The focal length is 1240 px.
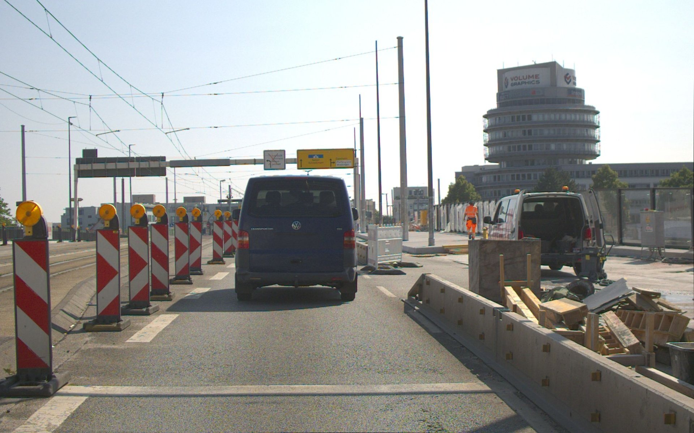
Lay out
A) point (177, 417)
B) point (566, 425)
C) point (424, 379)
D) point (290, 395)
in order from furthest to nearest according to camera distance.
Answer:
point (424, 379) → point (290, 395) → point (177, 417) → point (566, 425)

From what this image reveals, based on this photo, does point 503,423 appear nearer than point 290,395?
Yes

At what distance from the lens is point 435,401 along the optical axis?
31.2 ft

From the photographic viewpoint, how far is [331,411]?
916 cm

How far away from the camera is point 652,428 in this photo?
649 cm

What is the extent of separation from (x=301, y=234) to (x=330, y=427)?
9.77 m

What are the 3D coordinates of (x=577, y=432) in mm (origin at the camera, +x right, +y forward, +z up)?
(1525, 8105, -1437)

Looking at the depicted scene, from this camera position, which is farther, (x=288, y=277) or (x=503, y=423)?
(x=288, y=277)

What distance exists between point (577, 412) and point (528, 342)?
181 centimetres

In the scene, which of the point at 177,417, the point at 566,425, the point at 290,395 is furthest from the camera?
the point at 290,395

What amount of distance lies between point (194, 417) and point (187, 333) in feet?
18.0

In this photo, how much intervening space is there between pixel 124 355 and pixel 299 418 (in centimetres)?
396

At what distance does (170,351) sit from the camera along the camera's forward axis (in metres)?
12.6

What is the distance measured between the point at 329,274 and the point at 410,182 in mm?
41031

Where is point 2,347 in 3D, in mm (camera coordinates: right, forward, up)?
(-3222, 11662, -1270)

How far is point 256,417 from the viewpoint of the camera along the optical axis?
8.92 m

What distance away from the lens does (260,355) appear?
12120 millimetres

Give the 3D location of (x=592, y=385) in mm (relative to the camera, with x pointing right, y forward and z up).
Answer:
(1576, 7886, -1102)

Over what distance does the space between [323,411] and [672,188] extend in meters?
30.3

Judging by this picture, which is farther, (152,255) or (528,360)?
(152,255)

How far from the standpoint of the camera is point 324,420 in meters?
8.70

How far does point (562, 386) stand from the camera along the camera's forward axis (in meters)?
8.82

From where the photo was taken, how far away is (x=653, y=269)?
106 feet
